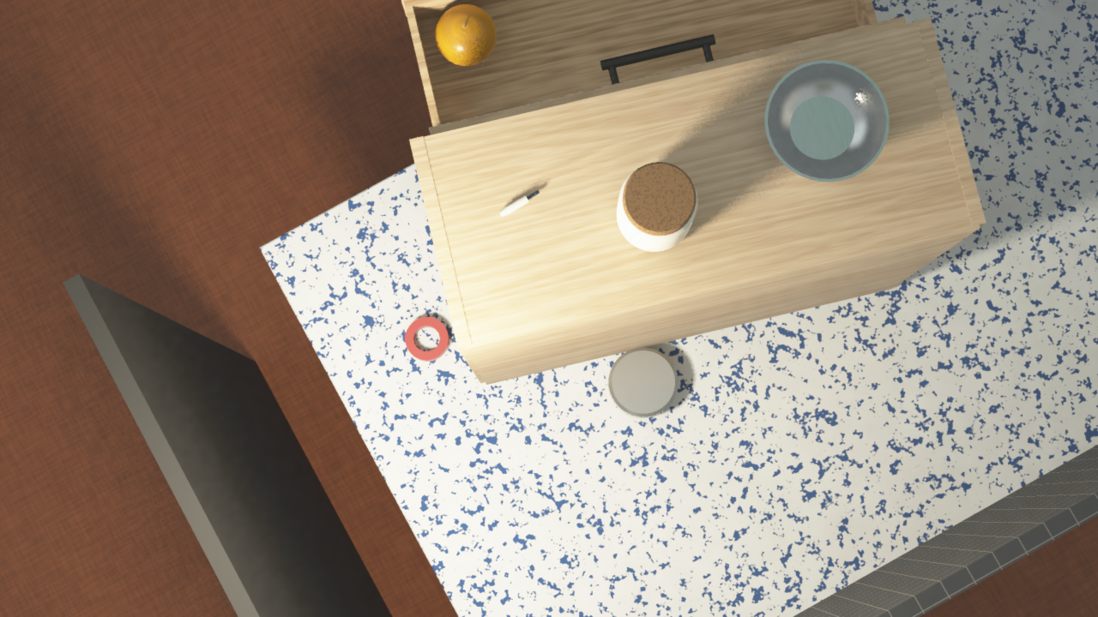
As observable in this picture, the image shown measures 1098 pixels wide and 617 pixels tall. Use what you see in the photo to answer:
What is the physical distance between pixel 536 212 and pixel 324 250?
1.766 feet

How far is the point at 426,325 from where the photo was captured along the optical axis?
7.034 ft

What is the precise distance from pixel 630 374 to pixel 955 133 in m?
0.56

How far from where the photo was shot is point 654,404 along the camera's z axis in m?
2.11

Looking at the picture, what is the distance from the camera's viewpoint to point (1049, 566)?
115.56 inches

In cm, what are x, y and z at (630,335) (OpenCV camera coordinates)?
(9.2, 3.0, 195.6)

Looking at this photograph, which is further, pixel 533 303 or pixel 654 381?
pixel 654 381

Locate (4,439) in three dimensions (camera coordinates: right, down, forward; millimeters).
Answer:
(-930, 223, 2976)

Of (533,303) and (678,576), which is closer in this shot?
(533,303)

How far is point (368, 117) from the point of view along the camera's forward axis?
3037 millimetres

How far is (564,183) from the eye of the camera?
1.71 metres

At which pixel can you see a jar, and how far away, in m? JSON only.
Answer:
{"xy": [656, 206], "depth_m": 1.611}

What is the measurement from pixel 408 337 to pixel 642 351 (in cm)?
28.7

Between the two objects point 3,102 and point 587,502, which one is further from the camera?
point 3,102

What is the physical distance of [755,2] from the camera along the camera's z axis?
6.278 feet

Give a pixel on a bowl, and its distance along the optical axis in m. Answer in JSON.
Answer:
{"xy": [827, 121], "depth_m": 1.713}

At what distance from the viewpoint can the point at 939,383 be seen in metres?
2.15

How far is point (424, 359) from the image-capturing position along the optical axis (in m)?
2.14

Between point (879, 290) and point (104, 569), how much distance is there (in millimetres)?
1488
